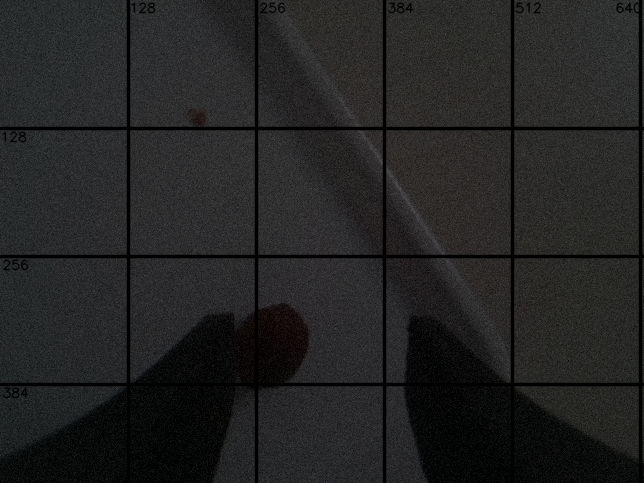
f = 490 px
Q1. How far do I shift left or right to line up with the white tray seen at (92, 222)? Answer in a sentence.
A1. Centering the tool tip on the white tray seen at (92, 222) calls for a sideways translation of 77 millimeters to the left.

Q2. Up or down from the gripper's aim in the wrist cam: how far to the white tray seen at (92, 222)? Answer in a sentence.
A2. The TCP, moving up or down in the tool frame to center on the white tray seen at (92, 222), needs to go 13 millimeters up.

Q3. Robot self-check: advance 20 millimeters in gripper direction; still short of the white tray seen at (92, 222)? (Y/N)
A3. Y

